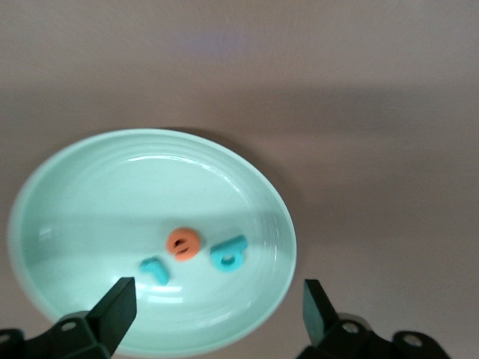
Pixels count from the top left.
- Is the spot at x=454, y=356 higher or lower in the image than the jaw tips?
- lower
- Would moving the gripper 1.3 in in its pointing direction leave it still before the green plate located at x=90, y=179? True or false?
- true
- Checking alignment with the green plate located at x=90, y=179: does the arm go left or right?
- left
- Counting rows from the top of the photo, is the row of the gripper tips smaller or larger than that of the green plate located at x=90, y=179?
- larger
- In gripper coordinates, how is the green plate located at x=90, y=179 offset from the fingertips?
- left 3.7 in, up 2.2 in, forward 1.8 in
